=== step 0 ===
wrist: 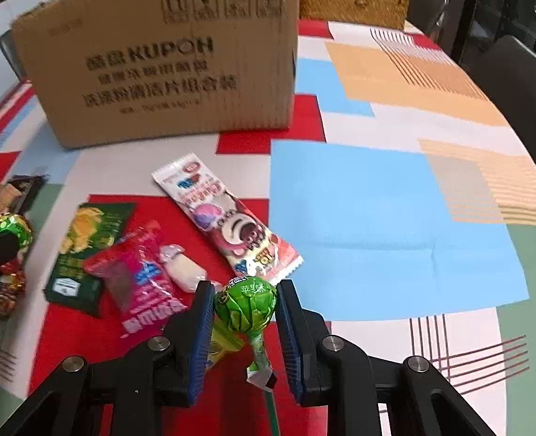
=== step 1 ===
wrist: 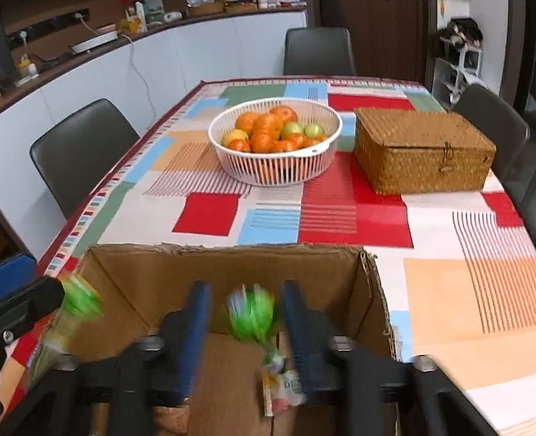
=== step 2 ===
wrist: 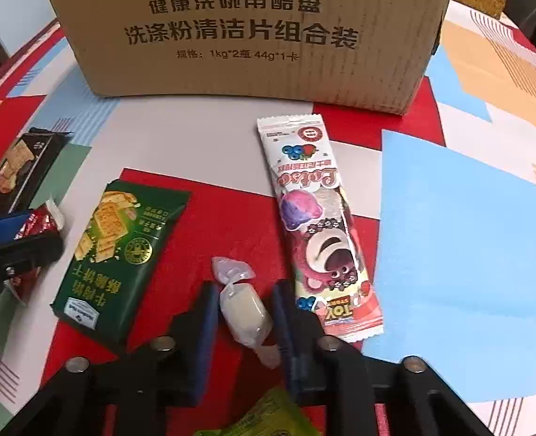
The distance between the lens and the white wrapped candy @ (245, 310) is 116 millimeters.
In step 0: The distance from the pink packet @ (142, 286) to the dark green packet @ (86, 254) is 65 millimeters.
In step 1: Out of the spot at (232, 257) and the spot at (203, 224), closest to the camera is the spot at (232, 257).
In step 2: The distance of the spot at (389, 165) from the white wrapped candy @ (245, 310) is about 116 millimeters.
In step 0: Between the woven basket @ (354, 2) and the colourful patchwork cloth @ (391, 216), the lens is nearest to the colourful patchwork cloth.
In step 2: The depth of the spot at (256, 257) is 138 millimeters.
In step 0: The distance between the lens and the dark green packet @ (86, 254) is 170 millimeters.
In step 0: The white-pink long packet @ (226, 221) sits 188 millimeters from the camera.
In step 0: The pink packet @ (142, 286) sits 142 millimeters from the camera.
